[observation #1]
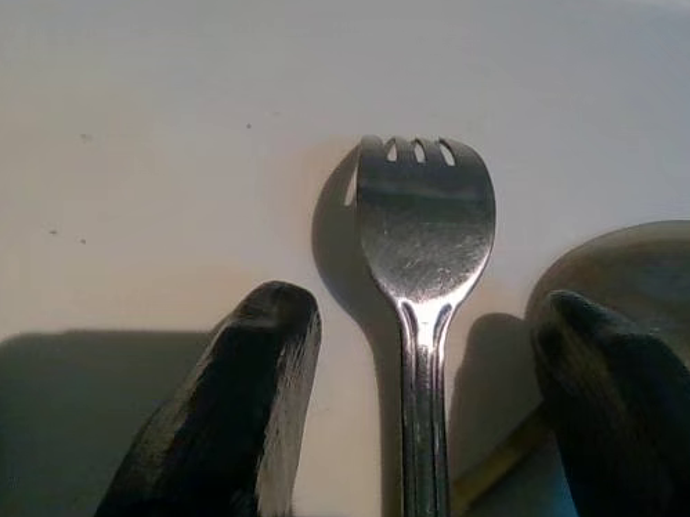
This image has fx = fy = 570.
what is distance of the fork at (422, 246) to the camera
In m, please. 0.110 meters
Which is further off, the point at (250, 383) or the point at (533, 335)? the point at (533, 335)
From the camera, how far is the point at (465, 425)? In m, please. 0.099 meters
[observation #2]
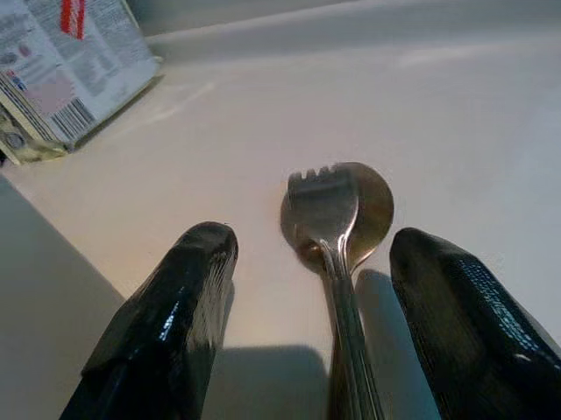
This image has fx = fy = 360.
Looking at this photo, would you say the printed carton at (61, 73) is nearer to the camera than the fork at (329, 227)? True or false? false
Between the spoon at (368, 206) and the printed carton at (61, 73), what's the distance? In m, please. 0.263 meters
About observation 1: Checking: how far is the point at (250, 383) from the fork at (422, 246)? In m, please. 0.050 meters
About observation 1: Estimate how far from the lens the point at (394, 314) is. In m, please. 0.106 meters
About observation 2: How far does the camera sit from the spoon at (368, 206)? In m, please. 0.135 meters
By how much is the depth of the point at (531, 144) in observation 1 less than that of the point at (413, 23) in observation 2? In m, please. 0.098 meters
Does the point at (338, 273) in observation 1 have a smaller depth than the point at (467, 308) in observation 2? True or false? false
